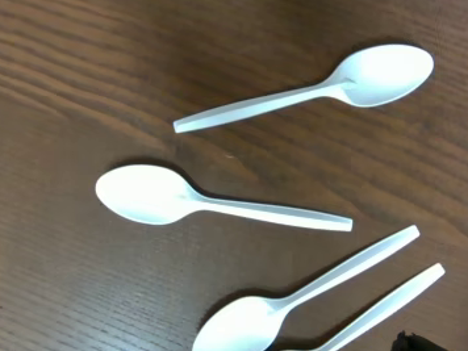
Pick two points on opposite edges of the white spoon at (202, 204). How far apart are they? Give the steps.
Physical size ~ 15.5 cm
Edge pixels: (96, 183), (327, 229)
Size in pixels = sqrt((327 - 96)**2 + (229 - 183)**2) = 236 px
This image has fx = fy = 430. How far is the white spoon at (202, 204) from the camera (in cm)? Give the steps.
Distance from the camera = focal length * physical size / size in pixels = 430 * 15.5 / 236 = 28.2 cm
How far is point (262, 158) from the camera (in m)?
0.29
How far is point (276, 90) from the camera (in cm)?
28.6
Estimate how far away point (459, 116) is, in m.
0.28
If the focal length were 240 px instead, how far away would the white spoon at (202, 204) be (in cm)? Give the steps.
Distance from the camera = focal length * physical size / size in pixels = 240 * 15.5 / 236 = 15.8 cm
